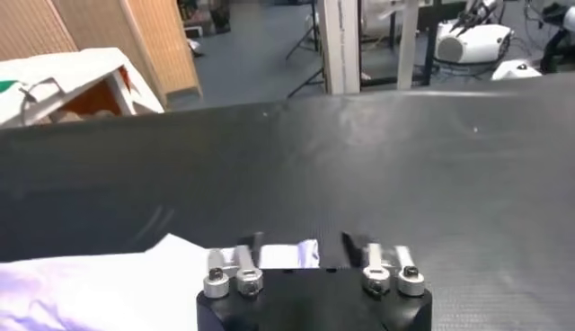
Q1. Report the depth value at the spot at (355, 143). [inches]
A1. 14.5 in

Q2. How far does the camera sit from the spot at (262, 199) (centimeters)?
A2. 31.6 cm

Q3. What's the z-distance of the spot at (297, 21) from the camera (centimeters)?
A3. 440.7 cm

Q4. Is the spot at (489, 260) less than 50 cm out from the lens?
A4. Yes

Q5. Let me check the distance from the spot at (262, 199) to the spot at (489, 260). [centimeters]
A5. 20.7 cm

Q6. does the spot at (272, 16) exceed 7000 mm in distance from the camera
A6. No

